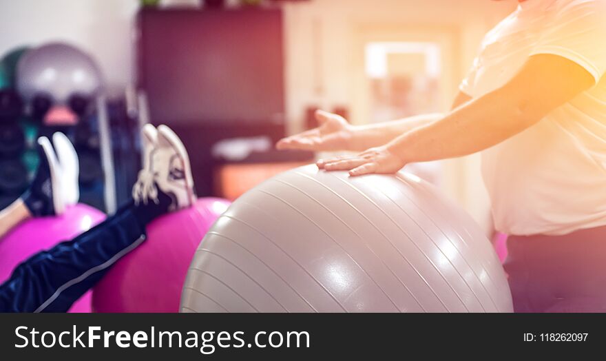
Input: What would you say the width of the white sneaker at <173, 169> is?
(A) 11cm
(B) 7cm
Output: (A) 11cm
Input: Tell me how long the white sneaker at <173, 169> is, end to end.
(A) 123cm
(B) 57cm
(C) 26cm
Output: (C) 26cm
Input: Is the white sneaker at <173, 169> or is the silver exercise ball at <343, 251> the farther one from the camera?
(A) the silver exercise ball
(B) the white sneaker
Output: (B) the white sneaker
